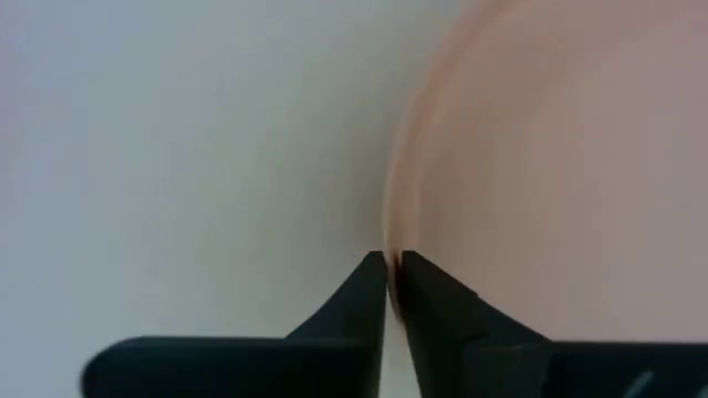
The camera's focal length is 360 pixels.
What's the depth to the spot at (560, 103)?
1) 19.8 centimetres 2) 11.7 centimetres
2)

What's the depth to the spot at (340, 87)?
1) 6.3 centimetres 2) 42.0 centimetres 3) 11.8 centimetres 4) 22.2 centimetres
3)

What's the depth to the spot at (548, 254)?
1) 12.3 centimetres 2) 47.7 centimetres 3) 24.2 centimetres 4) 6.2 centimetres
1)

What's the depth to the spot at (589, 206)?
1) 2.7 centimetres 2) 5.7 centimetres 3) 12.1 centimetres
3)

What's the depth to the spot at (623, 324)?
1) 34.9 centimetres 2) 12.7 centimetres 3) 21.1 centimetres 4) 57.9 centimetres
2)

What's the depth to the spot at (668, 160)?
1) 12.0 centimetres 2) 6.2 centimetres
1)

